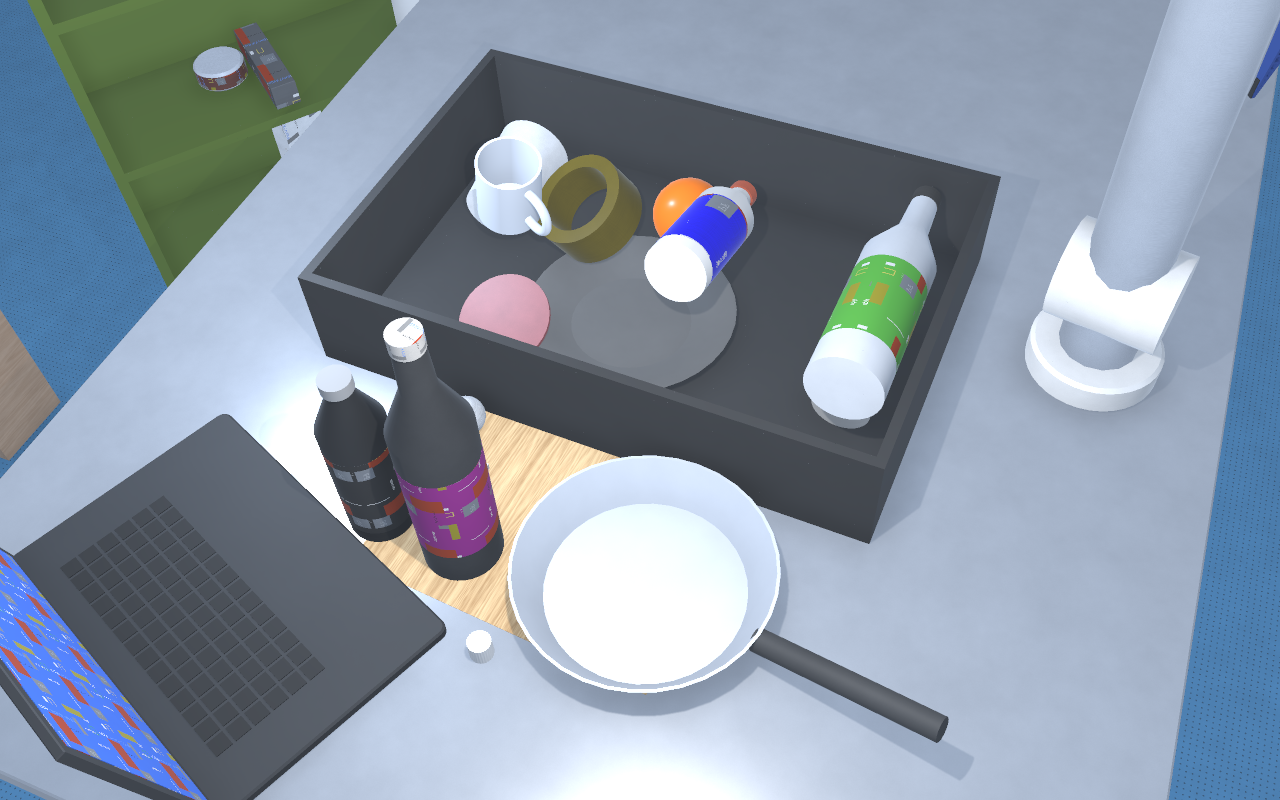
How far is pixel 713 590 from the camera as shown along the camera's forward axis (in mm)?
1108

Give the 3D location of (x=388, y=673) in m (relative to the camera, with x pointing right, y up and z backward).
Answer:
(-0.217, -0.236, -1.061)

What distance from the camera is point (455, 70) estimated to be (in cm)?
160.9

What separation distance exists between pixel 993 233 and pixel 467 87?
61.7cm

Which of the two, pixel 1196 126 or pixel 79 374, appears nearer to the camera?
pixel 1196 126

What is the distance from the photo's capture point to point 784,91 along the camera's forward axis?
61.25 inches

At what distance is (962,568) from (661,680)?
29.5 cm

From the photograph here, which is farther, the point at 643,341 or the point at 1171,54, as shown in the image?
the point at 643,341

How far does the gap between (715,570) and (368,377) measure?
0.43 meters

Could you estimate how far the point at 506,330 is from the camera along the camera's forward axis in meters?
1.28

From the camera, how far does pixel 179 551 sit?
3.759 feet

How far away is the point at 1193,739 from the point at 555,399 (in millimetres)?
1295

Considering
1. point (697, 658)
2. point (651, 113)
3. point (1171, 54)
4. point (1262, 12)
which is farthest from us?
point (651, 113)

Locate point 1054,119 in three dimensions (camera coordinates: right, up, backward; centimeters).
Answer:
(50.7, 34.3, -150.2)

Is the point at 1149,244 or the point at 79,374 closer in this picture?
the point at 1149,244

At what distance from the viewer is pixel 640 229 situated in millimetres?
1405

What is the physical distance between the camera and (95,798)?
101.4cm

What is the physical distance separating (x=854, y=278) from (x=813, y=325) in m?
0.14

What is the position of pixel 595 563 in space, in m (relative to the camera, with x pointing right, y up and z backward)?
(-0.041, -0.151, -1.131)

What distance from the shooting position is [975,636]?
1.07m

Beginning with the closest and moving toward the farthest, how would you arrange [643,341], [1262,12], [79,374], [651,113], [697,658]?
[1262,12] < [697,658] < [643,341] < [651,113] < [79,374]

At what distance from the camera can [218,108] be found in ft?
6.74

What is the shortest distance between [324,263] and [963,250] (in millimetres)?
634
